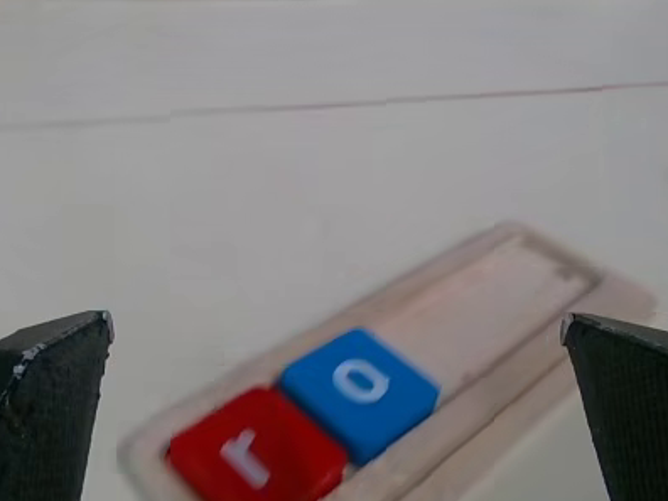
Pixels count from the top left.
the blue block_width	1.2 inches
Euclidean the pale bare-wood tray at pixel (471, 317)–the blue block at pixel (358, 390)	2.6 inches
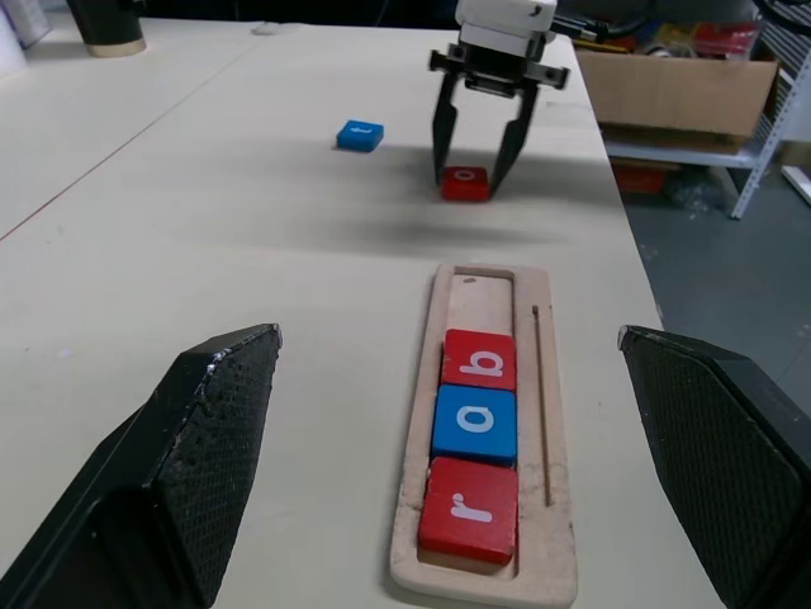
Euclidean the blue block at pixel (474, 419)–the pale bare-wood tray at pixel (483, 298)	3.3 inches
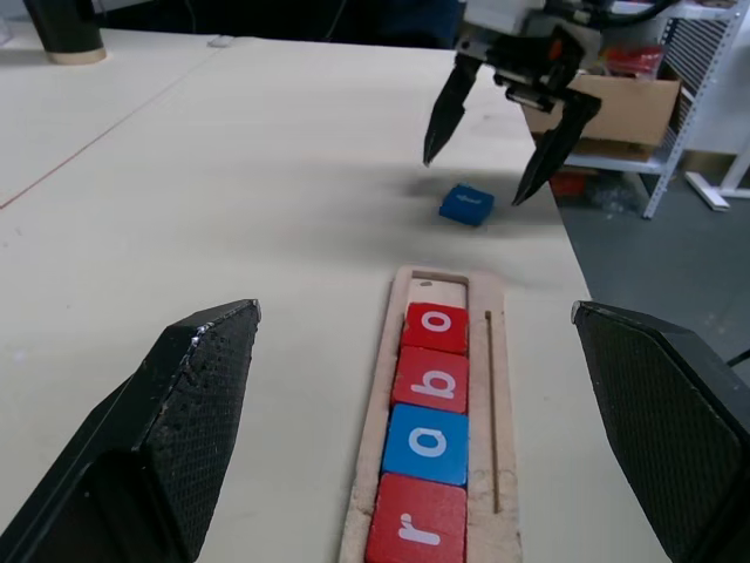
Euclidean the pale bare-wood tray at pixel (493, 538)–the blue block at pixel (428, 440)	1.6 inches
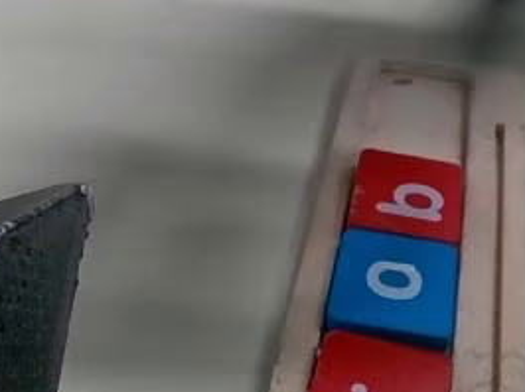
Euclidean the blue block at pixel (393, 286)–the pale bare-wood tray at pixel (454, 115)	3.4 inches
